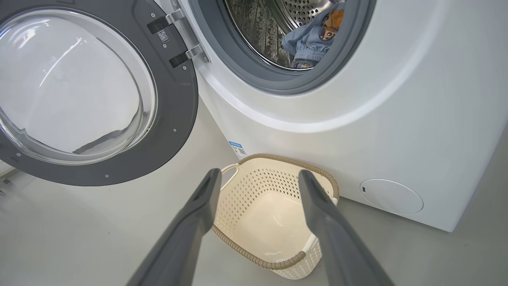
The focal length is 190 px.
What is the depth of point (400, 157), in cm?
28.2
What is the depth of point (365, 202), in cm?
40.6
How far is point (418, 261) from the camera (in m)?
0.329
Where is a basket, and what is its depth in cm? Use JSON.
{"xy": [260, 225], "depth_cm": 52.2}
